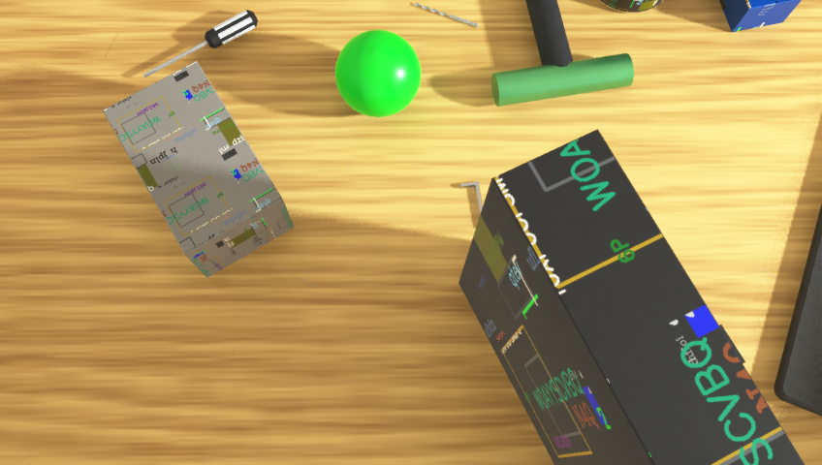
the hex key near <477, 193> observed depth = 612 millimeters.
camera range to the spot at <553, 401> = 470 millimeters.
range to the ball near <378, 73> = 575 millimeters.
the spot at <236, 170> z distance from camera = 547 millimeters.
